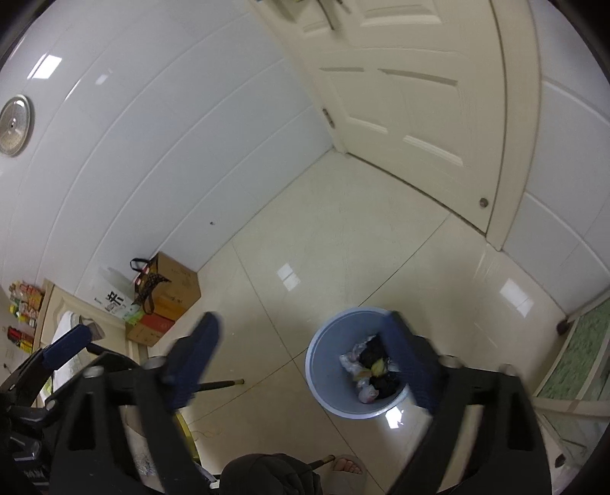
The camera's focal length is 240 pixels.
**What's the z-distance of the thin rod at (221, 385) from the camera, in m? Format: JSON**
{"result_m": 0.68}

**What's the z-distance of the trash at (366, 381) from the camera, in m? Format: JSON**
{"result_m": 0.52}

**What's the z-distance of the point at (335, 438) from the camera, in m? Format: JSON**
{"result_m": 0.56}

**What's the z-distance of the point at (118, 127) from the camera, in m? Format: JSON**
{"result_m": 0.65}

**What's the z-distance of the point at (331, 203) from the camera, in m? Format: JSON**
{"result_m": 1.04}

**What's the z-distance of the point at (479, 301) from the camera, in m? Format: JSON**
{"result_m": 0.56}

